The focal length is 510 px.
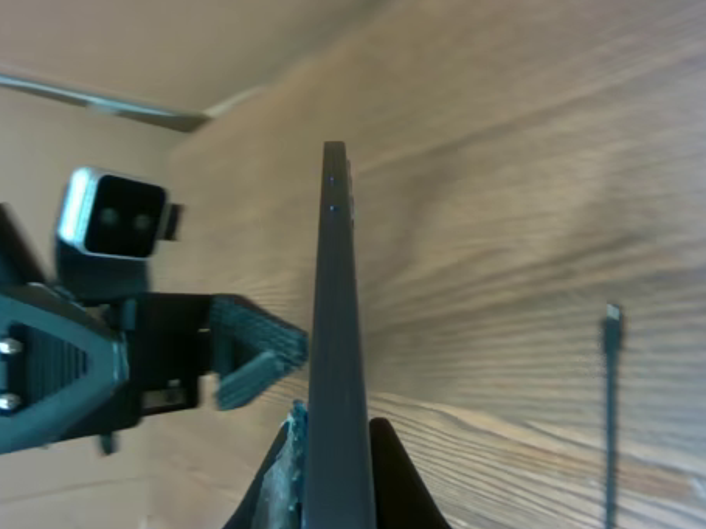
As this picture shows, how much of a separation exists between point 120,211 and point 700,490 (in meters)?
0.34

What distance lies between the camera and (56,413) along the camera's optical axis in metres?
0.19

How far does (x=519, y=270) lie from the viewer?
1.151ft

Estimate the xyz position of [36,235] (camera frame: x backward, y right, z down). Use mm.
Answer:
(-857, -542, -51)

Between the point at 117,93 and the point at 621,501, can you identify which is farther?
the point at 117,93

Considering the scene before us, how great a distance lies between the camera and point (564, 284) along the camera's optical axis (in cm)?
32.5

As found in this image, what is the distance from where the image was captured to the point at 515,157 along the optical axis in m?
0.36

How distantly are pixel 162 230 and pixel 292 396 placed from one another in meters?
0.33

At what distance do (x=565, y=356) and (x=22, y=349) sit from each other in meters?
0.30

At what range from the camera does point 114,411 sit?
0.791 ft

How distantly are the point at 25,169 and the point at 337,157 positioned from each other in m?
0.90

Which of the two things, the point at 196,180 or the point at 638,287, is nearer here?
the point at 638,287

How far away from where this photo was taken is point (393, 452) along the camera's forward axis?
77 millimetres

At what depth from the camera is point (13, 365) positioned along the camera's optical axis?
202 millimetres

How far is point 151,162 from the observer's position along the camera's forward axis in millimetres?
964

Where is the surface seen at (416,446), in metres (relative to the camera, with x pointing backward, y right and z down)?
(-0.415, 0.052, 0.149)

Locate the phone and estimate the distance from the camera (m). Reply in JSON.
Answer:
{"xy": [334, 323], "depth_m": 0.085}
